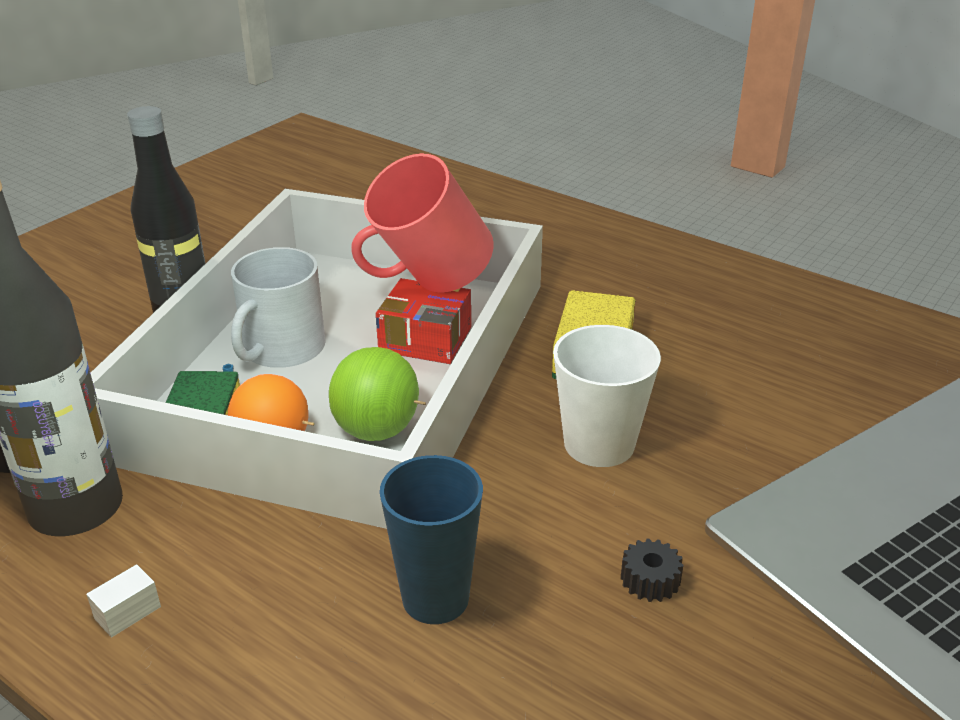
Give me the depth of the block at [124, 600].
Answer:
Roughly 73.7 centimeters.
Depth to the bottle at [162, 211], please.
Answer:
Roughly 97.3 centimeters.
What distance is the mug at [277, 312] from the camera at?
Answer:
Roughly 97.3 centimeters.
